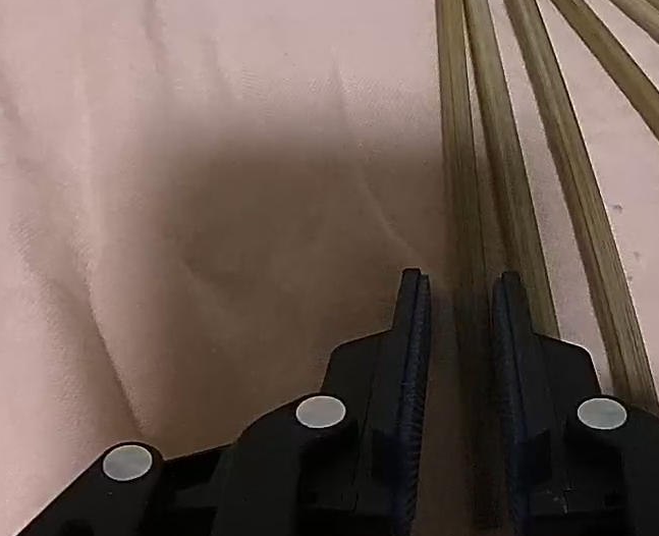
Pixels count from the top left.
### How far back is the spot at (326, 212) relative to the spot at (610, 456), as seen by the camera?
6.6 centimeters

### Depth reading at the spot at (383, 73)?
15.7 centimeters

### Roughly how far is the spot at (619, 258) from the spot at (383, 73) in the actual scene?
7.6 centimeters

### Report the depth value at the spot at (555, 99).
14.9 centimeters

